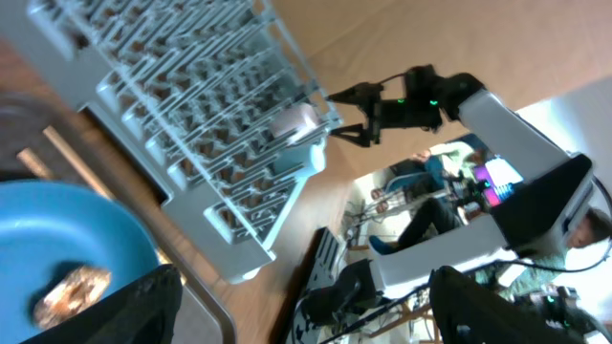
Looking through the camera, the plate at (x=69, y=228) is about 31.7 centimetres away.
The lateral correction needed for the plate is to the left.
